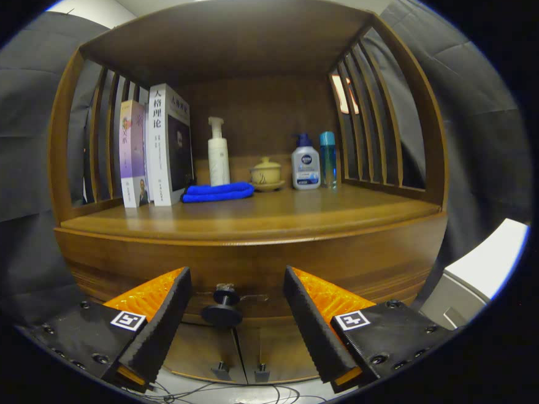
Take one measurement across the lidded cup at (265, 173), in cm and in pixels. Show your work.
True size: about 6.5 cm
Edge pixels: (251, 175), (281, 172)
Apparent size = sqrt((281 - 251)^2 + (175 - 172)^2) = 30 px
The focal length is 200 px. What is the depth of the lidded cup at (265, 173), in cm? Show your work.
Distance from the camera = focal length * true size / apparent size = 200 * 6.5 / 30 = 43.3 cm
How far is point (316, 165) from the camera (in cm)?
40.3
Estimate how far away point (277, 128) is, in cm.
49.3
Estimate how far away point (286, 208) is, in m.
0.267
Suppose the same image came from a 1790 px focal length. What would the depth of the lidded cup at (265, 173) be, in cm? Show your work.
Distance from the camera = focal length * true size / apparent size = 1790 * 6.5 / 30 = 387.8 cm
